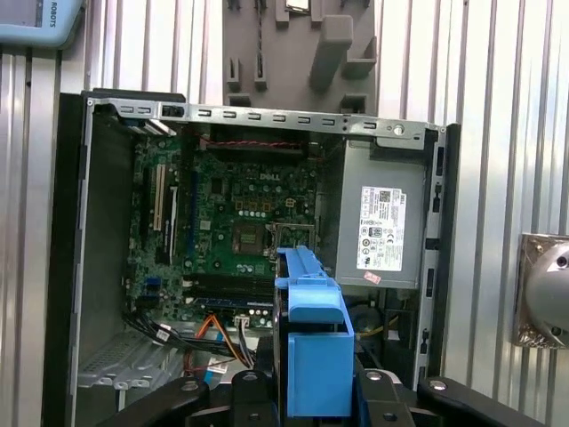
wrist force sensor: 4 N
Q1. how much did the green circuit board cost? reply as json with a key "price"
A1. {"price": "can't tell from the photo"}

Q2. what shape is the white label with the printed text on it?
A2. rectangular

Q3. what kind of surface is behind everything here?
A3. a ridged, silvery metal surface

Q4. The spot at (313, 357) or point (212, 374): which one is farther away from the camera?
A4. point (212, 374)

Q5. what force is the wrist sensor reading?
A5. 4 N

